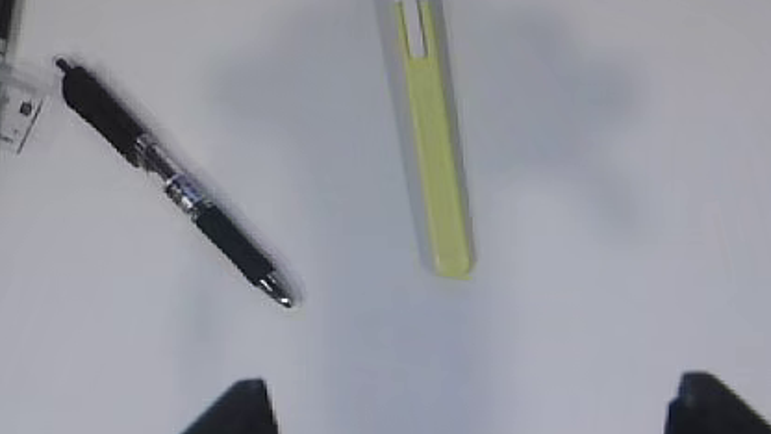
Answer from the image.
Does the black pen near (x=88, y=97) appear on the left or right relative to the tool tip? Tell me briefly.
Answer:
Hmm, left.
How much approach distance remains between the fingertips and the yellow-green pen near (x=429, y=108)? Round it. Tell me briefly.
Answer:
The yellow-green pen near (x=429, y=108): 10 inches.
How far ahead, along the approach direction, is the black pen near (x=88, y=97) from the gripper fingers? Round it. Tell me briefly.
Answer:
Still 11 inches.
